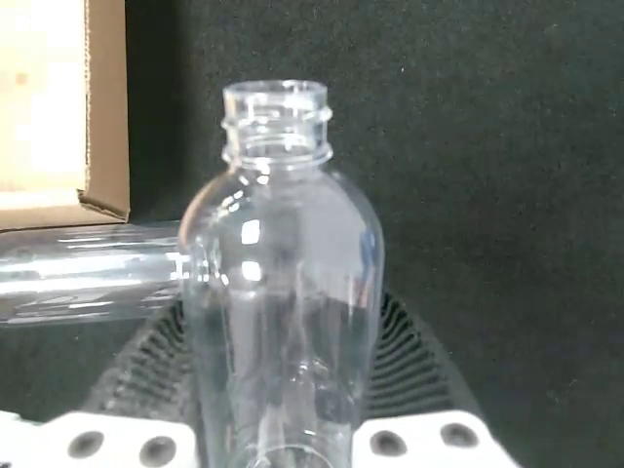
Q1. Need depth of pixel (432, 445) from the camera. [cm]
A1. Looks like 9.5cm.

Q2. Depth to pixel (48, 446), please. [cm]
A2. The camera is 9.2cm from pixel (48, 446).

Q3. What's the camera's distance to pixel (133, 427) (cm)?
A3. About 9.8cm from the camera.

Q4. Depth estimate for pixel (455, 60), please. [cm]
A4. Around 22.5cm.

Q5. How much distance separates the camera from pixel (380, 73) (cm)?
A5. About 22.3cm.

Q6. Estimate depth: pixel (605, 216). [cm]
A6. Estimated at 21.9cm.

Q7. Is pixel (78, 360) less than 30cm away from where the picture was taken? True or false?
A7. True

Q8. I need the actual distance from pixel (133, 427) to pixel (432, 445), not the on-screen one. [cm]
A8. The distance is about 6.5cm.

